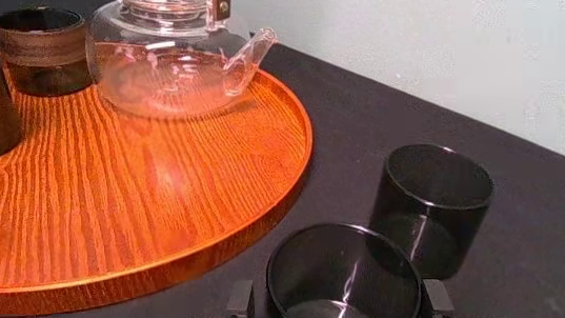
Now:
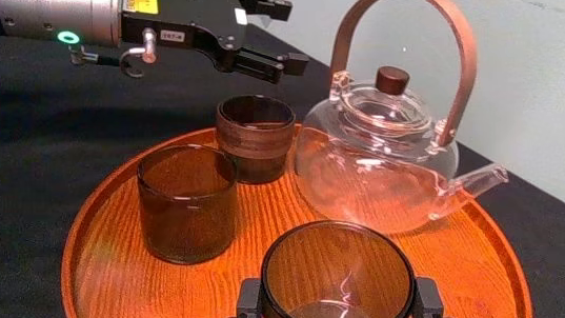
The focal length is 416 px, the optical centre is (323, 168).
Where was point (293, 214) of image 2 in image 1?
[95, 115]
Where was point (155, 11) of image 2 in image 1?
out of view
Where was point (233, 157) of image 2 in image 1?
[17, 67]
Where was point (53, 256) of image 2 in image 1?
out of view
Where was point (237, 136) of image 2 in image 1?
[16, 43]
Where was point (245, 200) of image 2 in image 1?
[42, 109]
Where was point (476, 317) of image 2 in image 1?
[267, 166]
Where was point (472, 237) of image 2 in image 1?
[278, 111]
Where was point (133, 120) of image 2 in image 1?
out of view
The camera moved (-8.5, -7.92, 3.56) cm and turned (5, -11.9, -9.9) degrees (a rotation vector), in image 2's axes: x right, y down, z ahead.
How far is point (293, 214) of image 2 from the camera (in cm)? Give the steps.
Same point in image 1: (95, 115)
Lens distortion: small
Corrected for the turn = (95, 115) rotated by (-5, 11.9, 9.9) degrees = (207, 127)
Parallax in y = 127 − 214 = -87 px
Pixels from centre = 127 − 168 = -41 px
Depth = (focal length × move down − pixels from centre × move ahead) ÷ parallax = (416 × (-7.92) − (-41) × 3.56) ÷ (-87) = (-3294.72 − (-145.96)) ÷ (-87) = -3148.76 ÷ (-87) = 36.2 cm
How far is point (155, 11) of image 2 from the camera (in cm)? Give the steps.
Same point in image 1: out of view, so can't triangulate
Estimated depth ≈ 33.3 cm
